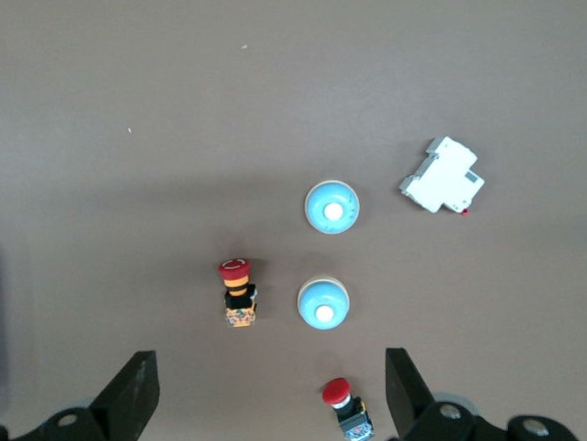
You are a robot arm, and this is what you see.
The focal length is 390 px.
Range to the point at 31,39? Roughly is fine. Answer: Around 44 centimetres.
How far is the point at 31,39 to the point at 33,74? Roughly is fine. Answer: Around 4 centimetres.
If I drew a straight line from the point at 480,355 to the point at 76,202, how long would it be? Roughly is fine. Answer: Around 55 centimetres.
